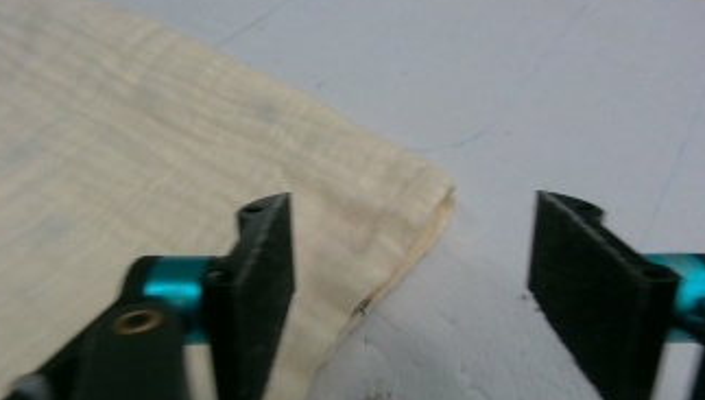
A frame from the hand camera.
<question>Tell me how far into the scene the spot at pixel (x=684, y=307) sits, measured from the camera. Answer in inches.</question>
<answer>2.8 in</answer>
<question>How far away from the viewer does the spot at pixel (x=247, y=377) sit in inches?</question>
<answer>2.9 in</answer>
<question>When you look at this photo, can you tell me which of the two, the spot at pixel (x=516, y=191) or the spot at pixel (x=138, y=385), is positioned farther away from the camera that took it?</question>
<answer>The spot at pixel (x=516, y=191)</answer>
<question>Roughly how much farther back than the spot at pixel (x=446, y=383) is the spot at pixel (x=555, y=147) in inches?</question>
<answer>2.3 in</answer>
